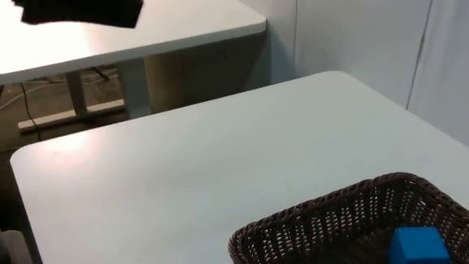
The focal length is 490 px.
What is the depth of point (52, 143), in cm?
83.8
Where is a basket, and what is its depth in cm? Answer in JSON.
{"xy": [311, 259], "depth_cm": 63.3}
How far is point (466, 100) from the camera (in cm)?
84.0
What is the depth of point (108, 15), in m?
0.341
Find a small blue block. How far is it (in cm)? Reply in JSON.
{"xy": [418, 254], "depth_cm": 56.4}
